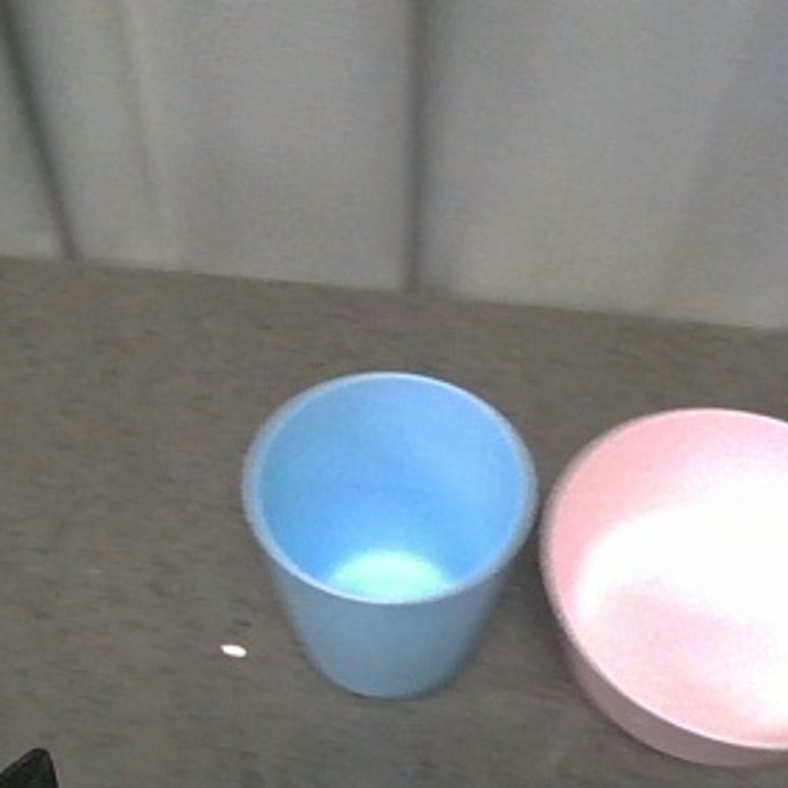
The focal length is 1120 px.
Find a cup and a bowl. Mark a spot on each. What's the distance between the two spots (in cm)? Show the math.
Cup: at (389, 487), depth ≈ 35.1 cm
Bowl: at (744, 579), depth ≈ 38.1 cm
Difference in the image plane ≈ 12.5 cm
Depth difference = 38.1 − 35.1 = 3.0 cm
Total distance = √(difference in the image plane² + depth difference²) = √(12.5² + 3.0²) = 12.9 cm
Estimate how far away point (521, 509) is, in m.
0.299
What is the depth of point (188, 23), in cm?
35.7
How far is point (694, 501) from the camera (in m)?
0.385
